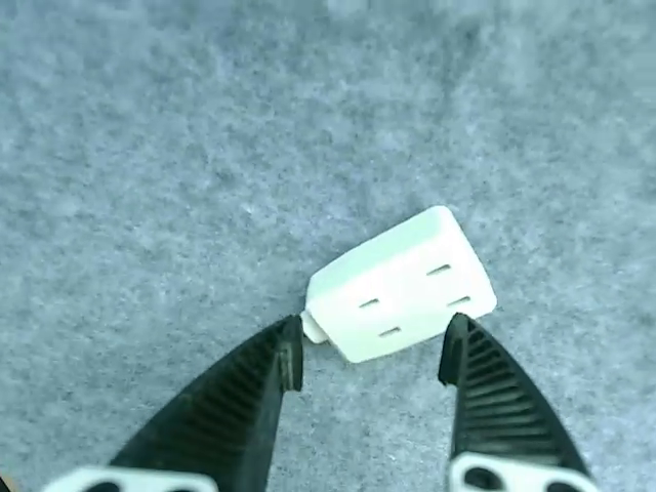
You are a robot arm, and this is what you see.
the surface at <35, 158> depth (mm): 130
depth of the surface at <313, 127> (mm): 128
the surface at <494, 259> range from camera (mm): 143
